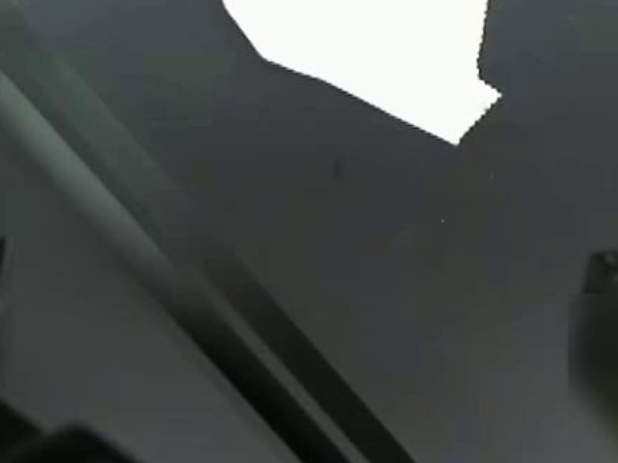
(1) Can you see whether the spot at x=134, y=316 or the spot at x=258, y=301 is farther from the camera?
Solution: I'd go with the spot at x=134, y=316.
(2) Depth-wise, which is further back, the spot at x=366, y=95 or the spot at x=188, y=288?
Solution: That would be the spot at x=366, y=95.
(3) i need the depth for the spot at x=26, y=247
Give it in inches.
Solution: Roughly 20.0 inches.
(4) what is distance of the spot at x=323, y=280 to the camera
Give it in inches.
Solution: Its depth is about 20.4 inches.
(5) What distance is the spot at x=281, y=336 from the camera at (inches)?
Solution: About 10.8 inches from the camera.
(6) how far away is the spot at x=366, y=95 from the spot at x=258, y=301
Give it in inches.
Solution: 8.8 inches or so.
